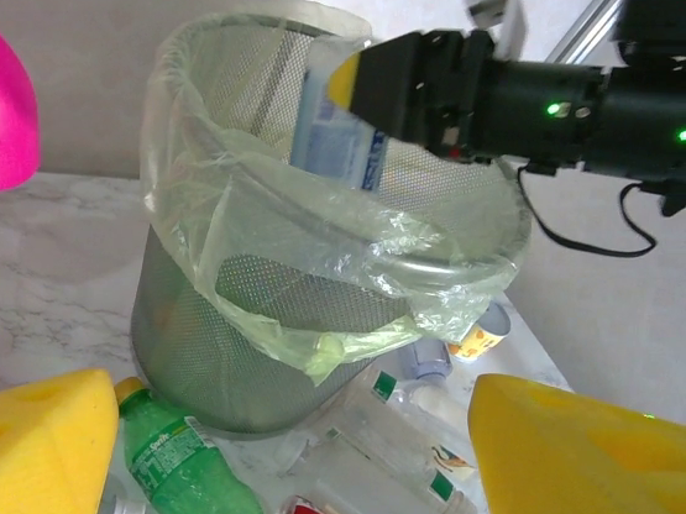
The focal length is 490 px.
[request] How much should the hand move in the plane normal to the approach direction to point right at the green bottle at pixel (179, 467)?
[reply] 3.3 in to the left, 9.4 in down.
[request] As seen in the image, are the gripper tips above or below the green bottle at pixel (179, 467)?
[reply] Above.
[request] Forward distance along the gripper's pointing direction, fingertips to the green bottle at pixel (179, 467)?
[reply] About 6.1 in.
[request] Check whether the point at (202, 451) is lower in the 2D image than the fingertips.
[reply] Yes.
